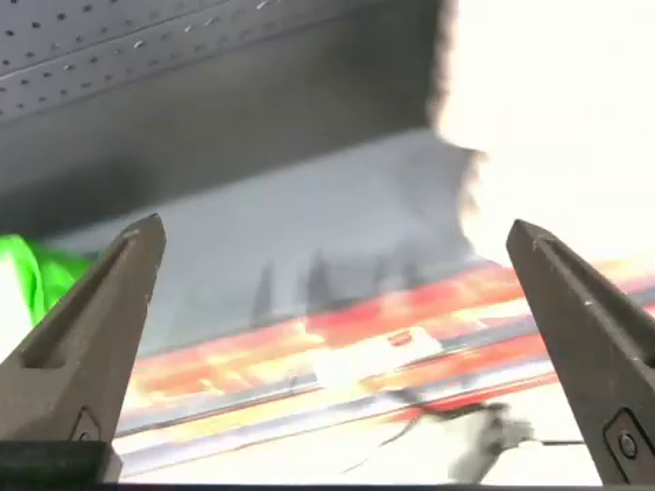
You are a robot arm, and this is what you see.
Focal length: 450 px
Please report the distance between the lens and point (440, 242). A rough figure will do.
35 centimetres from the camera.

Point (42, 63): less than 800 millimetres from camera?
yes

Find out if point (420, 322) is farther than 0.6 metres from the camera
no

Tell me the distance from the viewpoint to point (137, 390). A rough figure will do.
I'd estimate 35 centimetres.

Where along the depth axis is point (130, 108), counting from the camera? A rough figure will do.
45 centimetres from the camera.

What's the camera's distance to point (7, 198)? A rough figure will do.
Estimated at 43 centimetres.

